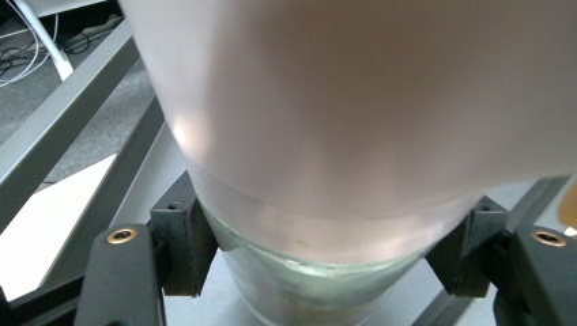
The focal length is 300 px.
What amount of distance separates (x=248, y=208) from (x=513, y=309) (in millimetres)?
64

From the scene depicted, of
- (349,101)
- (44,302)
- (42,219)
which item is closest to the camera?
(349,101)

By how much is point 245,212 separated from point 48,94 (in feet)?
5.491

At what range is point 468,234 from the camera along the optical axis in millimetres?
73

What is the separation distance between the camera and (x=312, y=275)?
0.073m

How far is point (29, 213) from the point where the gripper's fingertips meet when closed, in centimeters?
33.9

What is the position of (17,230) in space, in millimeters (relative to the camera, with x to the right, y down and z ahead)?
(-268, 66, 289)

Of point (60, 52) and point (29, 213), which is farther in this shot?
point (60, 52)

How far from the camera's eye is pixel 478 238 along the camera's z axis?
7.3 centimetres

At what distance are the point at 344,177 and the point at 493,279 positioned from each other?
53mm

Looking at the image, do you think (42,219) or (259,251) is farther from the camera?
(42,219)

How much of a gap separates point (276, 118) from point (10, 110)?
67.13 inches

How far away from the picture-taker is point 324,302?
0.083 meters

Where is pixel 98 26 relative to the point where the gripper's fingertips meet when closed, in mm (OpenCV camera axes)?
(-1028, -742, 1455)

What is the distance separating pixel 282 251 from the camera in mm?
69

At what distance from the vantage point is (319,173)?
0.051 metres

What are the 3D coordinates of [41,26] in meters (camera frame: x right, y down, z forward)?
(-1.084, -0.602, 1.287)

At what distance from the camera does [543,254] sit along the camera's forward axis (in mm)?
61

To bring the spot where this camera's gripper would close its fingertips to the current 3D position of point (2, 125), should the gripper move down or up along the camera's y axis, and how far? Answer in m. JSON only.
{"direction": "up", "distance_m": 0.162}

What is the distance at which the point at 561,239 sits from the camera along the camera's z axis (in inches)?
2.57

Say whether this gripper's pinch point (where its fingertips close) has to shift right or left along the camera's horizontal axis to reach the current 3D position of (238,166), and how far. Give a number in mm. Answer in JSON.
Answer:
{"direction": "left", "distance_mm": 19}

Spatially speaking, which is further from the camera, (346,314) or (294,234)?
(346,314)

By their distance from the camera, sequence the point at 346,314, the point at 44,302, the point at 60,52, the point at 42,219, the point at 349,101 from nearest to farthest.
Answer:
the point at 349,101 → the point at 44,302 → the point at 346,314 → the point at 42,219 → the point at 60,52

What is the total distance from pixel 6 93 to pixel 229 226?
1793 millimetres

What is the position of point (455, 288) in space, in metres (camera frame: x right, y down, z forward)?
(0.044, 0.034, 0.078)

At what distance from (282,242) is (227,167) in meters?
0.022

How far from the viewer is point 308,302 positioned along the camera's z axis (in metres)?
0.083
